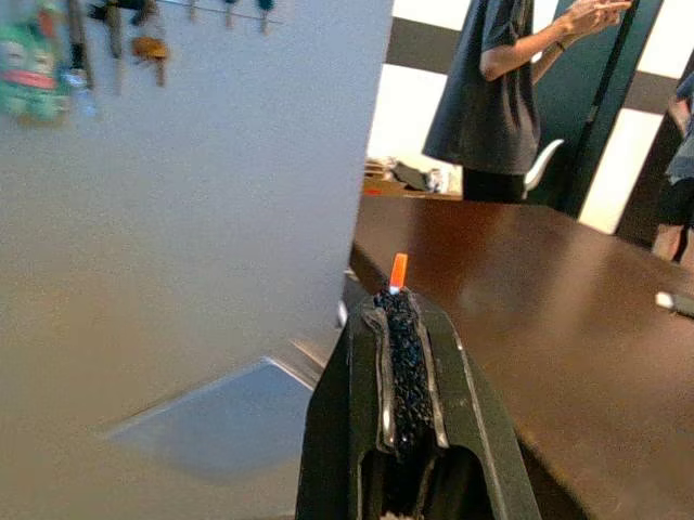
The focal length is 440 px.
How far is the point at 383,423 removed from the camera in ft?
0.223

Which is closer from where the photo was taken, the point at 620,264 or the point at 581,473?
the point at 581,473

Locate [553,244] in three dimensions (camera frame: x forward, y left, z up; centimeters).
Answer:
(90.3, -42.9, 1.4)

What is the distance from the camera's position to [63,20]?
479 millimetres

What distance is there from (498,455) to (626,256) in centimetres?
102.0

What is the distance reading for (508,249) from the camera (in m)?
0.835

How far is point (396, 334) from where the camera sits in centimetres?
8.4

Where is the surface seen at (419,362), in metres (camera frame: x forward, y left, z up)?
(0.077, -0.013, -0.020)

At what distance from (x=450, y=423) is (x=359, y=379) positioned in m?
0.016

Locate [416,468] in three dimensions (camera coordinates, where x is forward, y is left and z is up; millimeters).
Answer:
(67, -11, -34)

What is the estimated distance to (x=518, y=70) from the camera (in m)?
1.089

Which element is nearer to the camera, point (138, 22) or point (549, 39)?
point (138, 22)

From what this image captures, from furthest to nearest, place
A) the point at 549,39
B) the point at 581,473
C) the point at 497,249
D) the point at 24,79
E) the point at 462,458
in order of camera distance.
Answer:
the point at 549,39, the point at 497,249, the point at 24,79, the point at 581,473, the point at 462,458

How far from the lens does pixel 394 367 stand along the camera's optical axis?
3.09 inches

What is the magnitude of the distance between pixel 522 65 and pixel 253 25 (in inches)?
31.82

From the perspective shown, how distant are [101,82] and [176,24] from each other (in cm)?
11.0

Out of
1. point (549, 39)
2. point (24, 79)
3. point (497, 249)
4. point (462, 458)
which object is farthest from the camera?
point (549, 39)

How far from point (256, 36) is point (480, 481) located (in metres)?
0.573

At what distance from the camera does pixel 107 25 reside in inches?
19.30

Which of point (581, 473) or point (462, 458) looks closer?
point (462, 458)

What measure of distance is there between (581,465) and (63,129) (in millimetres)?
623

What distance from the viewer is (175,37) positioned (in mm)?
511

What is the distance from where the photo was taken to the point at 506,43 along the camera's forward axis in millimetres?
1024
